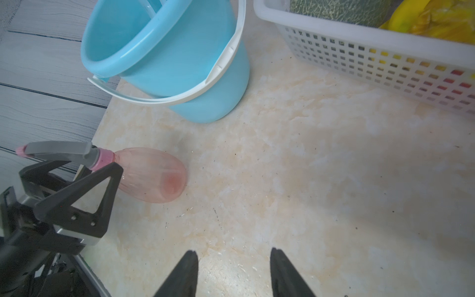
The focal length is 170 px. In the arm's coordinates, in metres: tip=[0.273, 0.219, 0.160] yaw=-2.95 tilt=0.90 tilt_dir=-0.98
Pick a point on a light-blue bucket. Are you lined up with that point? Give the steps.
Light-blue bucket: pixel (172, 46)
Spot straight below the gripper: (283, 235)
Error right in the image ≈ -0.064 m
Error up in the image ≈ 0.168 m
Image right, in the arm's axes = (cos(yaw), sin(yaw)) = (cos(-2.95), sin(-2.95)) = (-0.982, -0.190)
Image up, in the arm's axes = (-sin(yaw), cos(yaw)) = (0.190, -0.982)
Move = error right × image right + error up × image up = -0.064 × (-0.982, -0.190) + 0.168 × (0.190, -0.982) = (0.095, -0.153) m
Goal = tip + move = (0.273, 0.219) + (0.095, -0.153) = (0.368, 0.066) m
Distance to move = √(0.095² + (-0.153)²) = 0.180 m
Lined up (within 0.02 m)? 0.180 ≥ 0.02, so no
